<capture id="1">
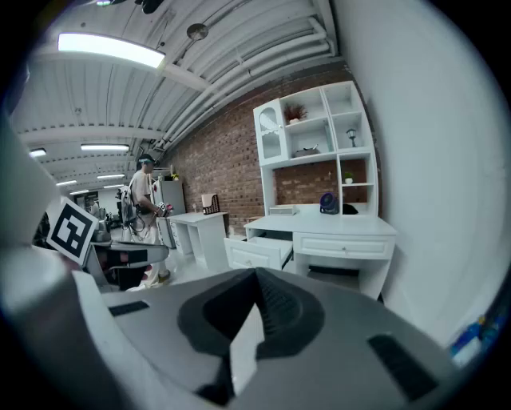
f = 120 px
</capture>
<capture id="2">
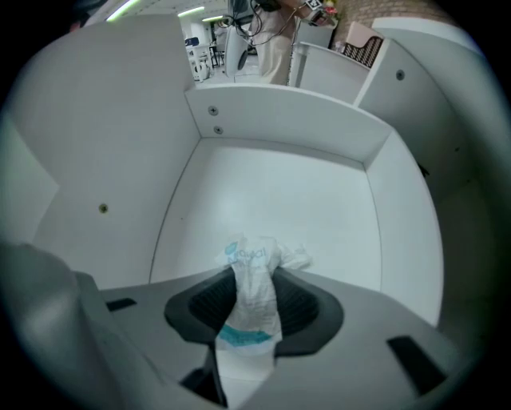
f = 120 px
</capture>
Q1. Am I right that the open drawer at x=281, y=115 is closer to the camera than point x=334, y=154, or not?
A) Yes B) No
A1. A

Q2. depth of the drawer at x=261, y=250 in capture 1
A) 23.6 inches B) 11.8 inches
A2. A

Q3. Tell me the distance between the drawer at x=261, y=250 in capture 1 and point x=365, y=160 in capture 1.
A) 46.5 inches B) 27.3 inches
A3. A

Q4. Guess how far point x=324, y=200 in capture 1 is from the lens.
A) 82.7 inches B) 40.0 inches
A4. B

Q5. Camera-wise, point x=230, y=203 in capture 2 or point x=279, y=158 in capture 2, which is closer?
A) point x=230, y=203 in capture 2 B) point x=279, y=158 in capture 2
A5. A

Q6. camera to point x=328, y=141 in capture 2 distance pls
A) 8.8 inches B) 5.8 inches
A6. B

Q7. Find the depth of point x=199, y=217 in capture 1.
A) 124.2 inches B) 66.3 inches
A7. B

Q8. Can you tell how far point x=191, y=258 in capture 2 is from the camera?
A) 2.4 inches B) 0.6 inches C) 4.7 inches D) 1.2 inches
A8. C

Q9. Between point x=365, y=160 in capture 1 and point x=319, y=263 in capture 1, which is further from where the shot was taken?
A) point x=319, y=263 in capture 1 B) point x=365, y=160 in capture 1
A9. A

